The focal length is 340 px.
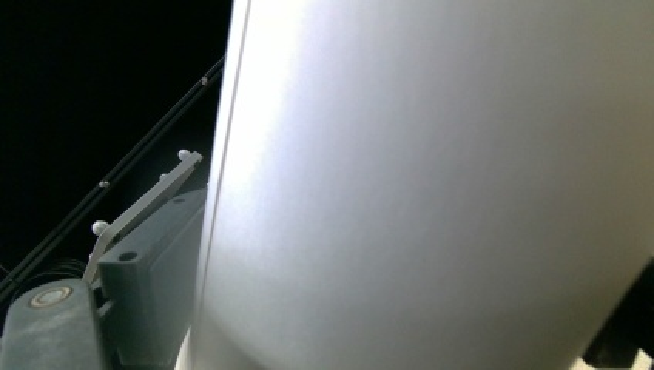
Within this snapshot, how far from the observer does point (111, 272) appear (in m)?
0.067

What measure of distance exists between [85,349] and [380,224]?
5.0 cm

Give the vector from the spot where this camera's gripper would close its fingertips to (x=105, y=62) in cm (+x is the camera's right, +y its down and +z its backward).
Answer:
(-63.4, -35.9, -83.1)

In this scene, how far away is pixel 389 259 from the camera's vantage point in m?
0.052

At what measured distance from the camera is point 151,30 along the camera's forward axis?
39.77 inches

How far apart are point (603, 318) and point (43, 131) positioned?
1150 mm

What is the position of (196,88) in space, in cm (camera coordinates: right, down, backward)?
(-43.0, -32.5, -111.4)

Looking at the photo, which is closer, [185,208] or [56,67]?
[185,208]

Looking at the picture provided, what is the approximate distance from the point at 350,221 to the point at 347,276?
0.033 ft

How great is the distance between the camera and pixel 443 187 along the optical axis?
0.047 meters

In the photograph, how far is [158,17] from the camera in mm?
1017

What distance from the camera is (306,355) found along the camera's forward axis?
0.203 feet

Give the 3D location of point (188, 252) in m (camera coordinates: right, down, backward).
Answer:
(-0.032, 0.016, -0.079)

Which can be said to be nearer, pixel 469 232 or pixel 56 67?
pixel 469 232

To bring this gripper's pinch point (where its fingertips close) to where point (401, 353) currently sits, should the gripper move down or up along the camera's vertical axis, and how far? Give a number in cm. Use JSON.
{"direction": "down", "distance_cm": 2.1}

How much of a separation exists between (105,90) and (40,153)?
23.7 centimetres

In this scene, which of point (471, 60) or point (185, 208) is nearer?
point (471, 60)

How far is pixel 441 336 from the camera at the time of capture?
57 millimetres

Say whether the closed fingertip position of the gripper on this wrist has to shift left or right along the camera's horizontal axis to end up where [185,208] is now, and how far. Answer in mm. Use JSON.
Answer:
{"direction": "left", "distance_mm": 45}

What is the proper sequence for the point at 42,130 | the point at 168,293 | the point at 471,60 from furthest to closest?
1. the point at 42,130
2. the point at 168,293
3. the point at 471,60

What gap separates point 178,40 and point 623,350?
4.036 feet

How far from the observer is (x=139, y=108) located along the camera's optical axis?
101.4cm

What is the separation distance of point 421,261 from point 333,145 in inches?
0.89

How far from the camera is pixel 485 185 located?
48 mm

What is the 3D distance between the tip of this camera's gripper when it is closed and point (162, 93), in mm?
1113

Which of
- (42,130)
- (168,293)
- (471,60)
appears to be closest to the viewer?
(471,60)

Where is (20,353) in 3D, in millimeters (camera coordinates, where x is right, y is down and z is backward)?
(-47, 26, -52)
